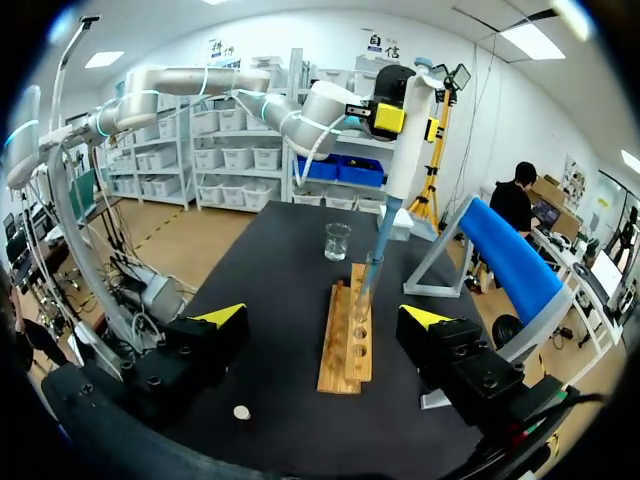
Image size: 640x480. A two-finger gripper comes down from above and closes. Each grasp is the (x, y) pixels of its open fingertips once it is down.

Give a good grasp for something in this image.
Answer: [[320, 243], [351, 246]]

